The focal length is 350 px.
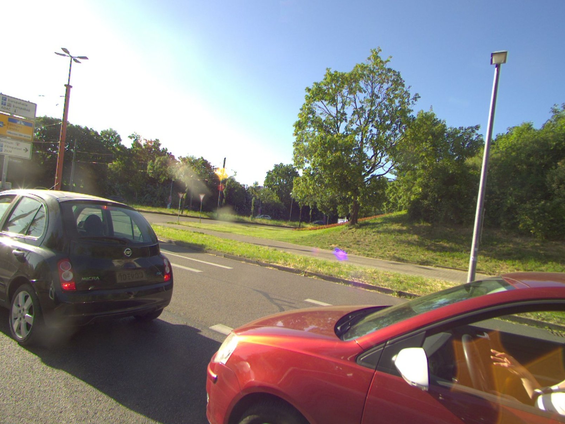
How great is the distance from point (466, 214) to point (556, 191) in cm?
403

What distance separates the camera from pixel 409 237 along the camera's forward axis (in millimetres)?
20165

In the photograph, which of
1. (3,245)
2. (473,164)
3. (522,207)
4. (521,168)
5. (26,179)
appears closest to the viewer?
(3,245)

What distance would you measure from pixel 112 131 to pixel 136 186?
13.2 meters

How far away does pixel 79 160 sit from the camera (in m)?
61.8

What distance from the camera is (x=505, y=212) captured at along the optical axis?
735 inches

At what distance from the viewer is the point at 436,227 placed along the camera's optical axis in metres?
20.8

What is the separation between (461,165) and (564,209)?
17.3 ft

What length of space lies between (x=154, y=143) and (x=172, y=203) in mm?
14008

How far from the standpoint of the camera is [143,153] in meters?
73.6

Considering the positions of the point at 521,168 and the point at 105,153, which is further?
the point at 105,153

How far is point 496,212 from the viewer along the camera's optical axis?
1916cm

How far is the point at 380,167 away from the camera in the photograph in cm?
2539

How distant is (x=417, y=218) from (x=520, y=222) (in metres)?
5.80

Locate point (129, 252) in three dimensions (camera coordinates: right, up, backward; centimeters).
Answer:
(-171, -44, -382)

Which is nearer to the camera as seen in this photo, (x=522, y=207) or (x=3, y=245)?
(x=3, y=245)

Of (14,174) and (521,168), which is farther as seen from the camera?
(14,174)

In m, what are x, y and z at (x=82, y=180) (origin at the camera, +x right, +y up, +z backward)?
(-37.35, 5.78, -63.62)

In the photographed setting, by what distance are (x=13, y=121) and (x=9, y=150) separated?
160 cm

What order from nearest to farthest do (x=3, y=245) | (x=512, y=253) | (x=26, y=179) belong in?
(x=3, y=245) < (x=512, y=253) < (x=26, y=179)

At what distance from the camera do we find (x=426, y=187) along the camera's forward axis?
23.0 metres

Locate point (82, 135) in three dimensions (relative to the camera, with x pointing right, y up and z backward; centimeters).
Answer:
(-3672, 1354, -6256)

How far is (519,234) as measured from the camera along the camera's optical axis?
716 inches
